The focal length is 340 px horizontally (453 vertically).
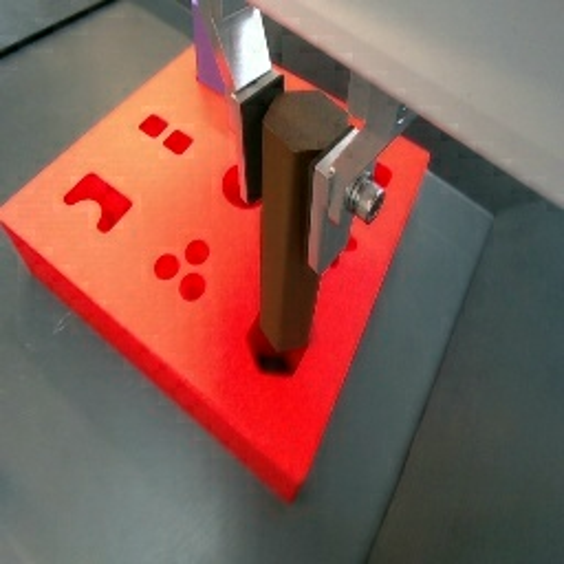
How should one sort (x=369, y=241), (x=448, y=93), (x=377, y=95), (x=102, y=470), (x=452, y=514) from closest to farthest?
1. (x=448, y=93)
2. (x=377, y=95)
3. (x=452, y=514)
4. (x=102, y=470)
5. (x=369, y=241)

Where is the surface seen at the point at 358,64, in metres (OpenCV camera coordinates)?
(0.018, -0.036, 0.076)

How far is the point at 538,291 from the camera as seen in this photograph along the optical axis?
24.2 centimetres

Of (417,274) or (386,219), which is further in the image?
(417,274)

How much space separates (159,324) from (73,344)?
0.088 meters

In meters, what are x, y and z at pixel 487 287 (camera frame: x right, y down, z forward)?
(0.171, 0.003, 0.275)

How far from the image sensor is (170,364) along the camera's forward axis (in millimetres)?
186

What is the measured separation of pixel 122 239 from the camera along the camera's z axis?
21.9 centimetres

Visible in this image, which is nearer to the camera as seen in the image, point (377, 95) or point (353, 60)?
point (353, 60)

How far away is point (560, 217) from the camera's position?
277 millimetres

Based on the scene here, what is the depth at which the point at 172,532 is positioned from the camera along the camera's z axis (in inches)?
7.70

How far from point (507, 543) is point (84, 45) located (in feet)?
1.647

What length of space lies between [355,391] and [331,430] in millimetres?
29

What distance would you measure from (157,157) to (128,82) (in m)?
0.167

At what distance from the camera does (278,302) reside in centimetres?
16.6

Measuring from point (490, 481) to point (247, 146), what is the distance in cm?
17.9

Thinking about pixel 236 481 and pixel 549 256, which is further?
pixel 549 256

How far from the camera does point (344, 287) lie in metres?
0.219

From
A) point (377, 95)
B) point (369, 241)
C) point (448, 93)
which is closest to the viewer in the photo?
point (448, 93)

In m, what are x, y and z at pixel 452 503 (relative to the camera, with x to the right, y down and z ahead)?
(0.096, 0.090, 0.185)

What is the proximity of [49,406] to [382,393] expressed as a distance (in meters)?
0.223

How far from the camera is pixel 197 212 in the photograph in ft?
0.769

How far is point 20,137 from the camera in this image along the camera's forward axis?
1.050 feet
